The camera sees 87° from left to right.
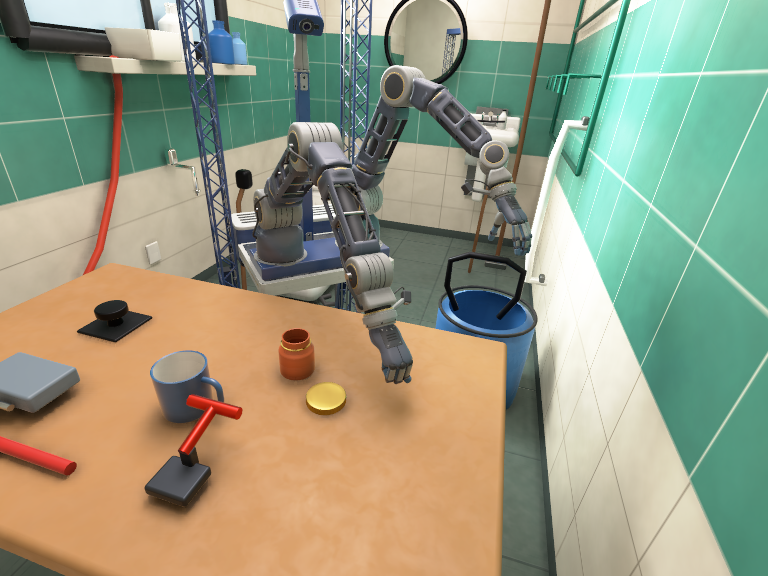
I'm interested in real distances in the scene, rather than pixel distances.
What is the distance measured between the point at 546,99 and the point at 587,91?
116.8cm

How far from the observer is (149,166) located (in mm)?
2276

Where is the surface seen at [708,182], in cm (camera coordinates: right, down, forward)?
(62.8, -20.4, 77.7)

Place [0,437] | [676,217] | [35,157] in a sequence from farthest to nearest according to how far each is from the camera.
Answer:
[35,157]
[676,217]
[0,437]

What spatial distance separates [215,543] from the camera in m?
0.535

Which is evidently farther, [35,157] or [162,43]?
[162,43]

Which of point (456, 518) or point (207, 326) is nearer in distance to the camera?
point (456, 518)

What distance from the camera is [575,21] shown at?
112.93 inches

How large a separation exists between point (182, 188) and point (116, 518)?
239.3 cm

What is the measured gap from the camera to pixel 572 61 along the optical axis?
9.890 ft

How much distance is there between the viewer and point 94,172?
1.971 metres

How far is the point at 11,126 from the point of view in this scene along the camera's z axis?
1.605 metres

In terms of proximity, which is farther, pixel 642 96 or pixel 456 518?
pixel 642 96

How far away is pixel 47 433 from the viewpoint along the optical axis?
0.673 m

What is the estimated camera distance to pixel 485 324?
2169 mm

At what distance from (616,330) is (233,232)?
1257 millimetres

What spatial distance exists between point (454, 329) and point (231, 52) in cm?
211.6

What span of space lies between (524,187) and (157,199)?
9.505 ft

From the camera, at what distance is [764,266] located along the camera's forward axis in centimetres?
58.2

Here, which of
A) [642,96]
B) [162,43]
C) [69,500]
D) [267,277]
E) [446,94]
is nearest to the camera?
[69,500]

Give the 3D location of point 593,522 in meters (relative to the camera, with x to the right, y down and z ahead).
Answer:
(0.540, 0.605, 1.036)

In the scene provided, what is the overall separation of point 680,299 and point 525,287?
93.86 inches

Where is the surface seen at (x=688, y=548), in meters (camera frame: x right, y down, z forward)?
(0.486, 0.416, 0.641)
